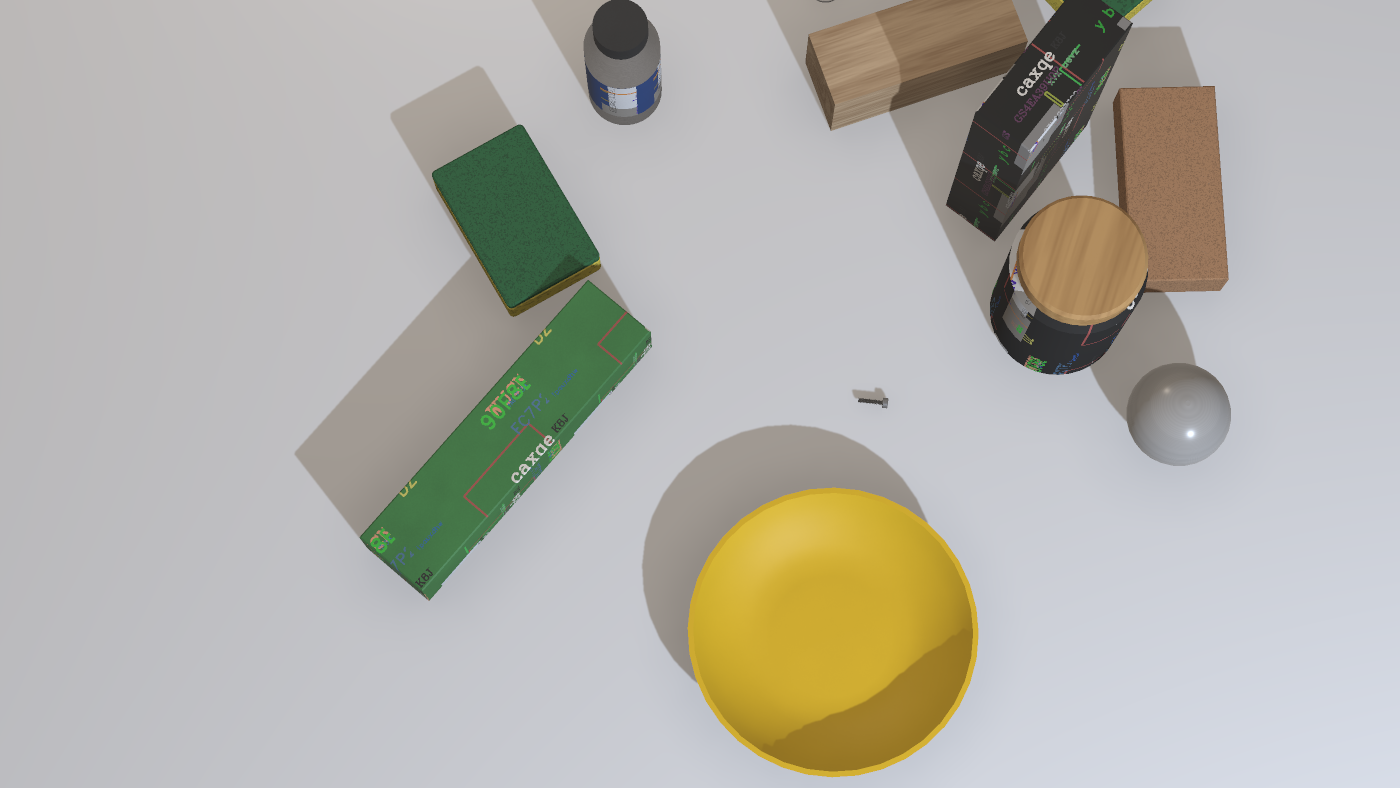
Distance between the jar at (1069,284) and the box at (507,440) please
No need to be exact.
roughly 1 ft
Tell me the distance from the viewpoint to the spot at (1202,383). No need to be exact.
Roughly 5 ft from the viewpoint.
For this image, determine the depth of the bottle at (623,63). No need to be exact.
The depth is 5 ft.
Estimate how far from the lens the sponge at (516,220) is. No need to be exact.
I'd say 5 ft.
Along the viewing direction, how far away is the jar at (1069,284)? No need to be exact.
The camera is 5 ft from the jar at (1069,284).
